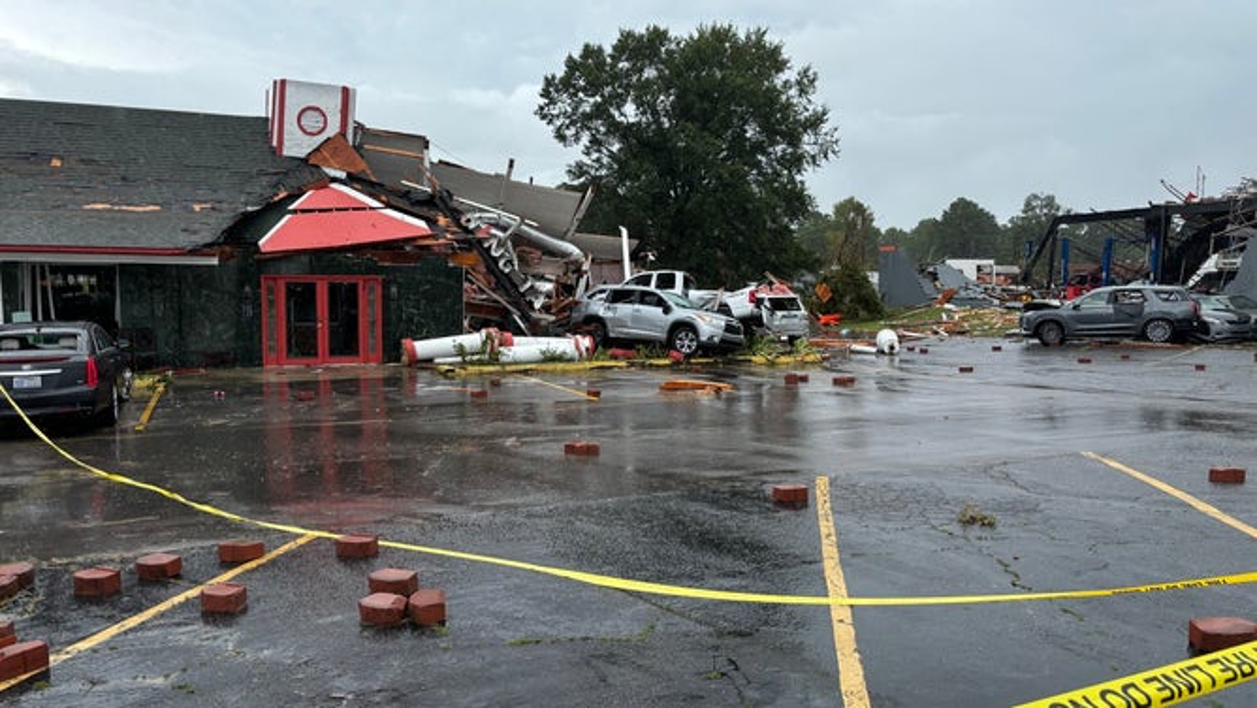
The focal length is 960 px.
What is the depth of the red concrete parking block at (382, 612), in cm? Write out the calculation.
Edge pixels: (358, 610), (406, 610)
Actual size ~ 23.5 cm
Size in the image = 406 - 358 = 48 px
Depth = focal length * actual size / size in the image = 960 * 23.5 / 48 = 470.0 cm
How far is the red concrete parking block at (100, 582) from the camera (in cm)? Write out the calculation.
Edge pixels: (72, 584), (121, 580)
Actual size ~ 27.0 cm
Size in the image = sqrt((121 - 72)**2 + (584 - 580)**2) = 49 px
Depth = focal length * actual size / size in the image = 960 * 27.0 / 49 = 529.0 cm
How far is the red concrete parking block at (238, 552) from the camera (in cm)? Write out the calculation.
Edge pixels: (216, 553), (265, 551)
Actual size ~ 30.5 cm
Size in the image = sqrt((265 - 216)**2 + (553 - 551)**2) = 49 px
Depth = focal length * actual size / size in the image = 960 * 30.5 / 49 = 597.6 cm
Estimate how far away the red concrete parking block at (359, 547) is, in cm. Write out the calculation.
Edge pixels: (334, 545), (379, 545)
Actual size ~ 28.3 cm
Size in the image = 379 - 334 = 45 px
Depth = focal length * actual size / size in the image = 960 * 28.3 / 45 = 603.7 cm
